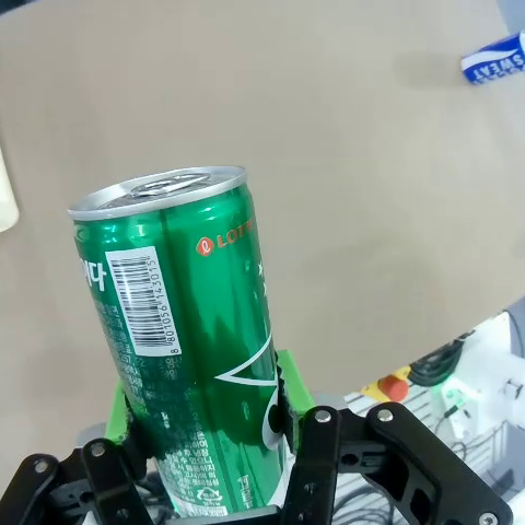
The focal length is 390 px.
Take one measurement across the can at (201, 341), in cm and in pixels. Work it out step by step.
Physical span: about 5.0 cm
Endpoints: (115, 361), (269, 326)
Span in the image = sqrt((269 - 115)^2 + (361 - 326)^2) = 158 px
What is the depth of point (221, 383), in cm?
11.5
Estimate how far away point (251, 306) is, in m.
0.114
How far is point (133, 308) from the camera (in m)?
0.106
